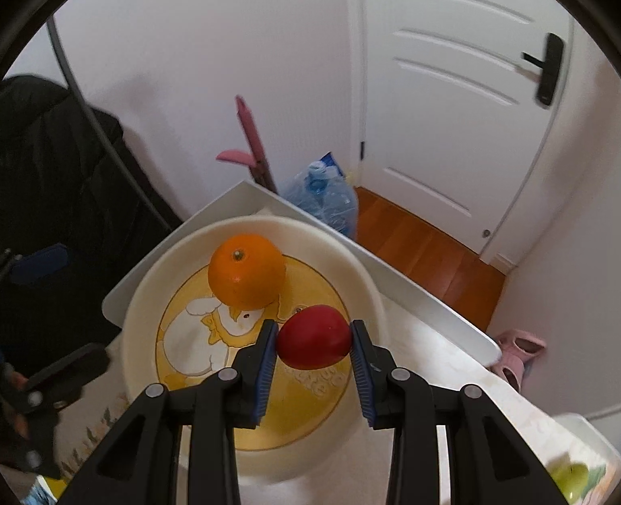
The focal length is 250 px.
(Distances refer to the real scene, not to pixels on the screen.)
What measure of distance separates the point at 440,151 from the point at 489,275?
2.070 feet

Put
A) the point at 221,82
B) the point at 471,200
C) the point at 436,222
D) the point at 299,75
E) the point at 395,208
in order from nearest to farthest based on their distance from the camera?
the point at 221,82
the point at 299,75
the point at 471,200
the point at 436,222
the point at 395,208

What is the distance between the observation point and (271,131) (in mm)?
762

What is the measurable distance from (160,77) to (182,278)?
1.751 ft

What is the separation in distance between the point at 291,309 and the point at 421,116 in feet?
3.168

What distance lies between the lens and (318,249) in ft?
0.618

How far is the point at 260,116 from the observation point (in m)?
0.692

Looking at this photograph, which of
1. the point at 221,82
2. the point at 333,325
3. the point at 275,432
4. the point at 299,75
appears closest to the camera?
the point at 333,325

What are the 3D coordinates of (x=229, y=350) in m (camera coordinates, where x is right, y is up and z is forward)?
(-0.062, -0.073, 0.169)

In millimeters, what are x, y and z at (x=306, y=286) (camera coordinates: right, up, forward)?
(-4, -27, 194)

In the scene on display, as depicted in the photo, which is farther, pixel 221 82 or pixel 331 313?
pixel 221 82

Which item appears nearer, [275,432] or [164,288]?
[275,432]

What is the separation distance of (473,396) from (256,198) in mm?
231

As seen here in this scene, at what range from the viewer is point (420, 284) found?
979mm

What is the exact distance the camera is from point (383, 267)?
164 mm

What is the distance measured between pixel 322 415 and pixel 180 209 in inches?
27.57

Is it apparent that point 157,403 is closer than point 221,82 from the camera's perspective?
Yes

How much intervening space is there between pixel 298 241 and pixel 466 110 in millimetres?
883

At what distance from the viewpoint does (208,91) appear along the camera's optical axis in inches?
20.19

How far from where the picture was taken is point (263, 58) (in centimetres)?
55.8

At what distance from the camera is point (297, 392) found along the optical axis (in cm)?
14.9

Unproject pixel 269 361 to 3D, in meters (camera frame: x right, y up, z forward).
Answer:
(-0.017, -0.045, 0.094)

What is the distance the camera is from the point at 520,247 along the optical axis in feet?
2.650
